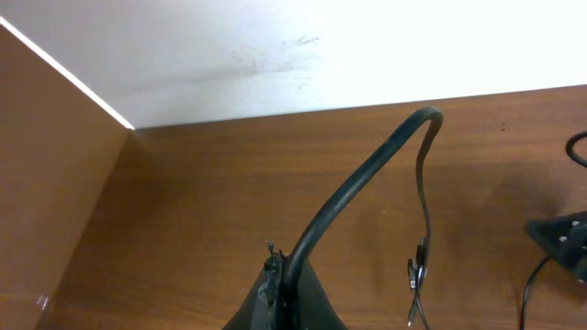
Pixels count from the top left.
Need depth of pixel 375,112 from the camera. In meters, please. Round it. 0.60 m
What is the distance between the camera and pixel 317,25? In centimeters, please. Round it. 48 cm
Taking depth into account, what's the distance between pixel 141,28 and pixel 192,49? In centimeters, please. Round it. 9 cm
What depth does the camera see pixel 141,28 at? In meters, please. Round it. 0.52 m
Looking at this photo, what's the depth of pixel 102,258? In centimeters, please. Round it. 59 cm
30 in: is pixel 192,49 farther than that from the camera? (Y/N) N
